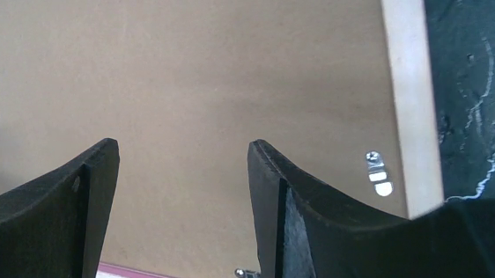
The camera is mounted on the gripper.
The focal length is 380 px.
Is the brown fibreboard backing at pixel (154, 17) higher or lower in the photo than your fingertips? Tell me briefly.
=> In the photo, the brown fibreboard backing at pixel (154, 17) appears higher than the fingertips.
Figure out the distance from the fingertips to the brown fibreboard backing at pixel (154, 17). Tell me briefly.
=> 12.5 centimeters from the fingertips.
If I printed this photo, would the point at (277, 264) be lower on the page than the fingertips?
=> Yes.
